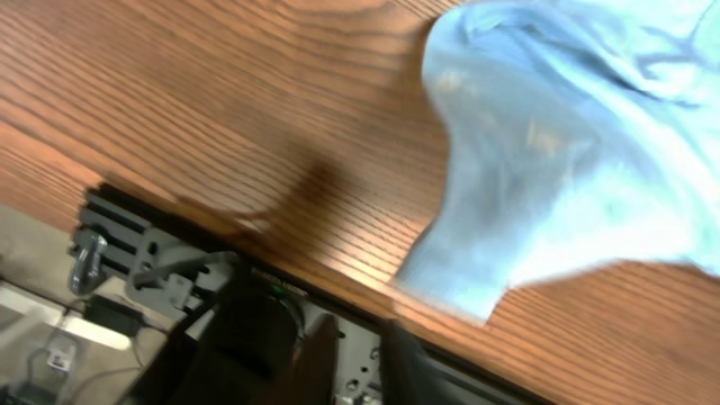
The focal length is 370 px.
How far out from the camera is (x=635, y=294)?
0.922 ft

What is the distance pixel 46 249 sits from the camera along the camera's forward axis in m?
1.306

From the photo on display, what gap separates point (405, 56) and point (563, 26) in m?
0.096

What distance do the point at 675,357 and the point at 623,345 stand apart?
4.5 cm

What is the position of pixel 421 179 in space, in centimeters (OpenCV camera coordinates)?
(4.2, -1.7, 25.8)

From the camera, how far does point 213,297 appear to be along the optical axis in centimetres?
24.7

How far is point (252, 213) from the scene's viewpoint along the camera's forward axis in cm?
27.5

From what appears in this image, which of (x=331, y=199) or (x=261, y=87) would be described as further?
(x=331, y=199)

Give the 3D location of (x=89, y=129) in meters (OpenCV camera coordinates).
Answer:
(-0.194, -0.053, 0.259)

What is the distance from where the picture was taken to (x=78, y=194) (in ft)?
0.908

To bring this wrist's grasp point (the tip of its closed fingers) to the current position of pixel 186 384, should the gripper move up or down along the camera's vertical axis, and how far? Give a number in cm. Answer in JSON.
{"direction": "down", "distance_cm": 4.0}

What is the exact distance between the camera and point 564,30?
21.9 centimetres

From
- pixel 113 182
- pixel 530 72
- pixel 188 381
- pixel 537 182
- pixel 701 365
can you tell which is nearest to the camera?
pixel 188 381

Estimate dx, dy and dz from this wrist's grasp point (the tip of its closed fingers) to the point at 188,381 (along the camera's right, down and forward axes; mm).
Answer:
(-70, 40, 53)

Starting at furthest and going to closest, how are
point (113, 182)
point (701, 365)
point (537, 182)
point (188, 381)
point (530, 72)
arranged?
point (701, 365)
point (113, 182)
point (537, 182)
point (530, 72)
point (188, 381)

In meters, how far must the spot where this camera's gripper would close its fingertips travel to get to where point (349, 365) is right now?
0.215

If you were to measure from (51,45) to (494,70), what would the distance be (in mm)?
290

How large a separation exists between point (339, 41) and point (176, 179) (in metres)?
0.154

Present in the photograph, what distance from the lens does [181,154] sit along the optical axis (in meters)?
0.261

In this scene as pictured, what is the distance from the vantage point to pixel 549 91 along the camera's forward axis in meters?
0.230

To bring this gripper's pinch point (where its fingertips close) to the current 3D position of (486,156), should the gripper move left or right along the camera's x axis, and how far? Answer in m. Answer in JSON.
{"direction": "right", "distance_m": 0.086}

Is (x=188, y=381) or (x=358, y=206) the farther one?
(x=358, y=206)

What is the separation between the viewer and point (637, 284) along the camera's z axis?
27.8cm

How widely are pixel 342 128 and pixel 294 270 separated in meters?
0.119

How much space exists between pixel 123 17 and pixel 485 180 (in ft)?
0.854

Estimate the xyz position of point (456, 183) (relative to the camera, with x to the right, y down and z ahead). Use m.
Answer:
(0.066, -0.014, 0.256)

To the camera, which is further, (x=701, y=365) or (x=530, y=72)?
(x=701, y=365)
